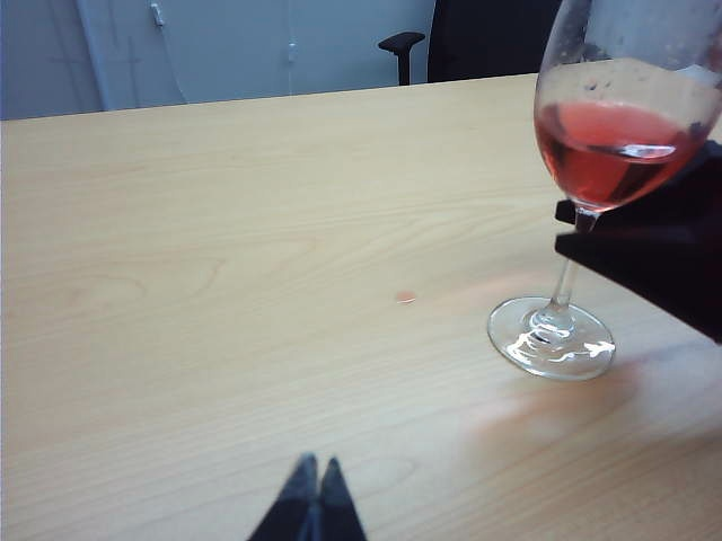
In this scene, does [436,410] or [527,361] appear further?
[527,361]

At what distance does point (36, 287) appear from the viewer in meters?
0.342

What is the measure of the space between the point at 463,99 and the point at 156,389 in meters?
0.592

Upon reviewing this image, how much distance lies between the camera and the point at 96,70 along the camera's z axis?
172.2 centimetres

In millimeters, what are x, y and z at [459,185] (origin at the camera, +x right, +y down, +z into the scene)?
(86, -83, 491)

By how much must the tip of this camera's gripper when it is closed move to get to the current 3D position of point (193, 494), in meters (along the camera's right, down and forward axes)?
(-0.068, 0.060, 0.131)

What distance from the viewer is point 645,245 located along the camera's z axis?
0.204m

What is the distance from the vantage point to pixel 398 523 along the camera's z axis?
217mm

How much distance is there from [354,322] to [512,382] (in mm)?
101

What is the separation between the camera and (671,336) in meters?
0.320

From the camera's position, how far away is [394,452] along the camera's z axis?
0.804ft

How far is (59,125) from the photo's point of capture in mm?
594

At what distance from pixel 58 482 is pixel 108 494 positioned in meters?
0.025

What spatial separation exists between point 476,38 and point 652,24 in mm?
1785

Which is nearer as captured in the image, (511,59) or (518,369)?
(518,369)

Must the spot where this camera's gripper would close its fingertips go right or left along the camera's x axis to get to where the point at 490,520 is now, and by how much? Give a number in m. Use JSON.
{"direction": "right", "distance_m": 0.060}

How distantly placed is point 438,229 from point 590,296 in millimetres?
129

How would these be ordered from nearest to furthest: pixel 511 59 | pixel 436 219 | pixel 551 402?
pixel 551 402 → pixel 436 219 → pixel 511 59

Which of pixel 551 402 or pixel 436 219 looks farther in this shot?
pixel 436 219

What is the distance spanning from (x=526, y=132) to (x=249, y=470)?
520 millimetres

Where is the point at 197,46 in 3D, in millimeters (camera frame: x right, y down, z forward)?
(-601, -785, 1793)

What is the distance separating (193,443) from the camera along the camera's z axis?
0.811 feet

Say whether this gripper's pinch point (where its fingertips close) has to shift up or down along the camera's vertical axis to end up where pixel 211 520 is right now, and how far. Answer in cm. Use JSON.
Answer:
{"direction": "down", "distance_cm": 6.7}

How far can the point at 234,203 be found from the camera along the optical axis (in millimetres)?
450

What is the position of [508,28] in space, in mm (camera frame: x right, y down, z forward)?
(452, -801, 1693)

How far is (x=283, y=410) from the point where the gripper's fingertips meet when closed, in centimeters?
17.6

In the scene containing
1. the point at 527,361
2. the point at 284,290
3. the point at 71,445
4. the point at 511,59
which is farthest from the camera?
the point at 511,59
